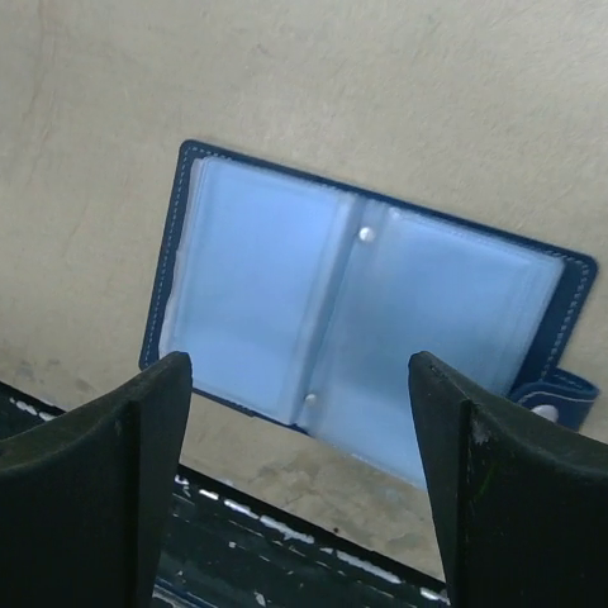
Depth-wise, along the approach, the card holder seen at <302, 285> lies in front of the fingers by 5 cm.
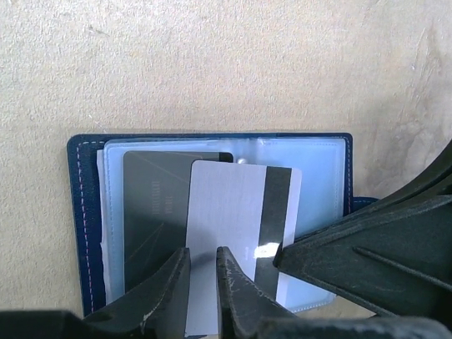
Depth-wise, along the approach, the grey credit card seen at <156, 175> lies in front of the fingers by 2 cm.
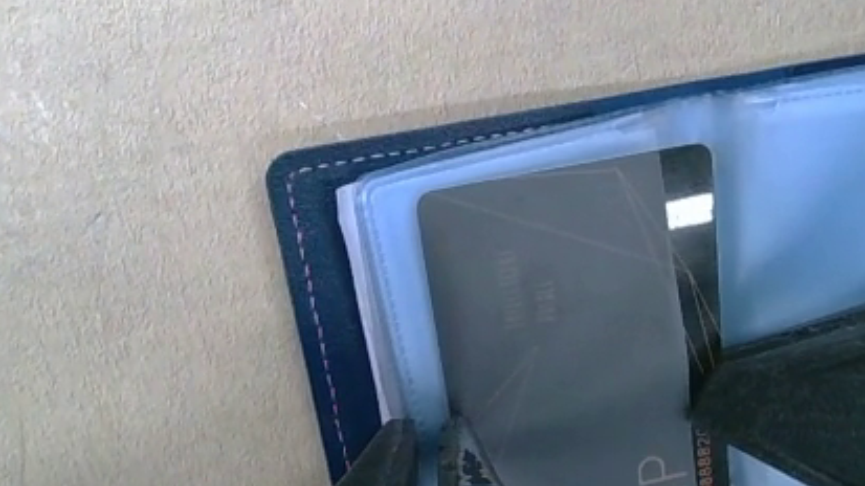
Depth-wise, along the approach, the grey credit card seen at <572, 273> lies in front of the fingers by 2 cm.
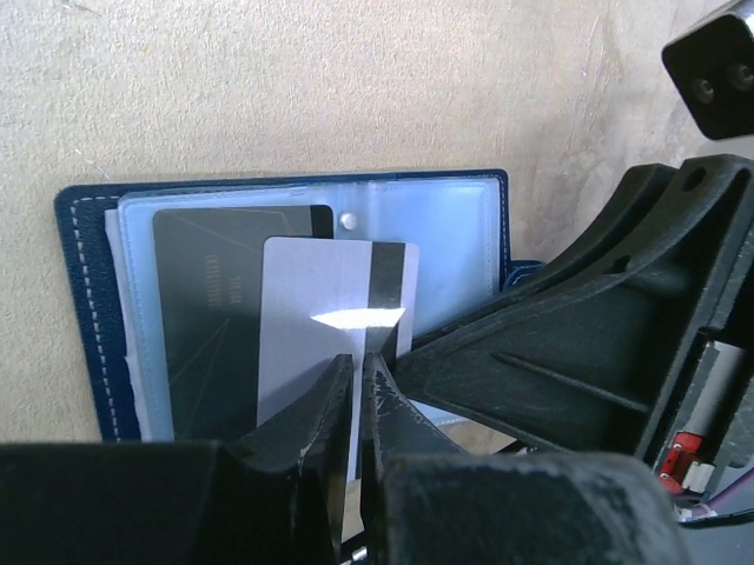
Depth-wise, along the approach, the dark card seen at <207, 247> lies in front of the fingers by 1 cm.
